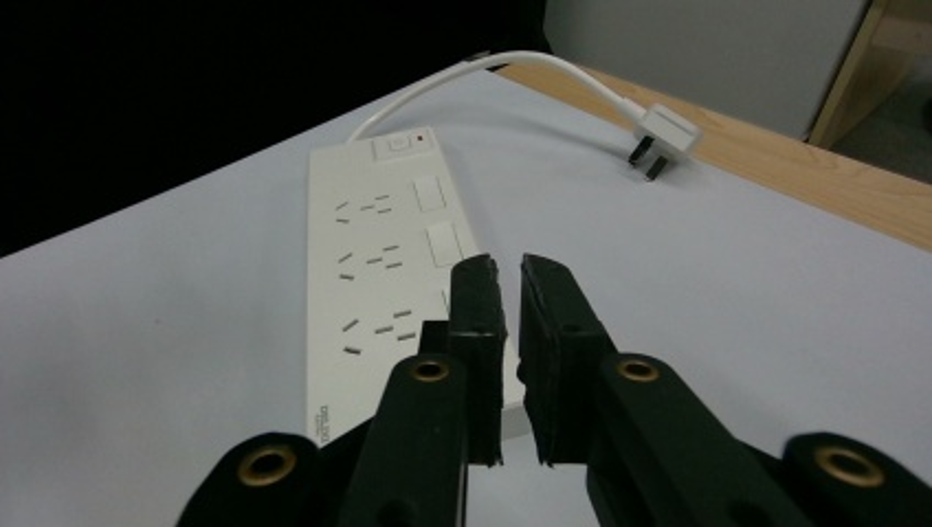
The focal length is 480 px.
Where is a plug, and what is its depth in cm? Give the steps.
Location: (669, 135)
Edges: (638, 124), (678, 158)
Span in the image = sqrt((678 - 638)^2 + (158 - 124)^2) = 52 px
Actual span ≈ 3.2 cm
Depth = focal length * actual span / span in the image = 480 * 3.2 / 52 = 29.5 cm
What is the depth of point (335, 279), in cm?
22.9
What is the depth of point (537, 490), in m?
0.18
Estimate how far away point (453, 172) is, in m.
0.33
